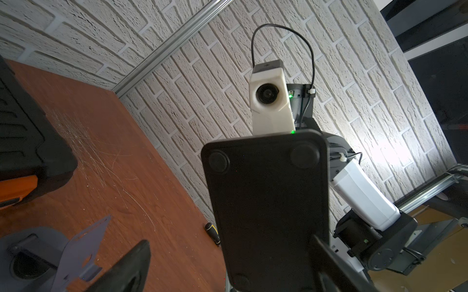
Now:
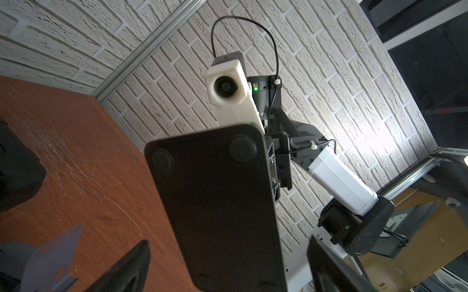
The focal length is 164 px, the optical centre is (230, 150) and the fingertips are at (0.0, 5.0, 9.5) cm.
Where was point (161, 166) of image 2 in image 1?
[217, 167]
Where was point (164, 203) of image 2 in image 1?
[213, 203]
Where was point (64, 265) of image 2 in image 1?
[91, 254]
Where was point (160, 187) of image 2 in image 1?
[212, 187]
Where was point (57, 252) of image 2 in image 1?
[88, 240]
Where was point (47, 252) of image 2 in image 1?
[81, 239]
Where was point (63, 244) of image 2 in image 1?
[93, 233]
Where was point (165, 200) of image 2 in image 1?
[215, 200]
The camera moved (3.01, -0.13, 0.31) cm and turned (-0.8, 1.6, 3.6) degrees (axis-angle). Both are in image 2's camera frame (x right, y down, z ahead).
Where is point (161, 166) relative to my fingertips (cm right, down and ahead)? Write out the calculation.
Same point in image 1: (217, 167)
Lens distortion: small
Corrected for the turn = (217, 167) rotated by (0.8, -1.6, -3.6) degrees = (213, 166)
Shift in x = 213 - 161 = 52 px
Pixels from centre = 213 - 230 = -17 px
Depth = (focal length × move right - pixels from centre × move ahead) / shift = (164 × 3.01 - (-17) × 0.31) / 52 = (493.64 - (-5.27)) / 52 = 498.91 / 52 = 9.6 cm
Right of the camera = (x - centre x) × depth / focal length = (161 - 230) × 9.6 / 164 = -4.0 cm
Down from the camera = (y - centre y) × depth / focal length = (166 - 150) × 9.6 / 164 = 0.9 cm
Offset = (right, down, depth) - fingertips = (-4.0, 0.9, 9.6) - (0.0, 5.0, 9.5) = (-4.0, -4.1, 0.1) cm
Between the fingers? no
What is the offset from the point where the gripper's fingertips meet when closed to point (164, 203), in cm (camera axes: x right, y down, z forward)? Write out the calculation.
Same point in image 1: (213, 203)
Lens distortion: small
Corrected for the turn = (213, 203) rotated by (0.8, -1.6, -3.6) degrees = (212, 202)
Shift in x = 212 - 164 = 48 px
Pixels from centre = 212 - 230 = -18 px
Depth = (focal length × move right - pixels from centre × move ahead) / shift = (164 × 3.01 - (-18) × 0.31) / 48 = (493.64 - (-5.58)) / 48 = 499.22 / 48 = 10.4 cm
Right of the camera ≈ -4.1 cm
Down from the camera ≈ 3.1 cm
Offset = (right, down, depth) - fingertips = (-4.1, 3.1, 10.4) - (0.0, 5.0, 9.5) = (-4.1, -1.9, 0.9) cm
Between the fingers? no
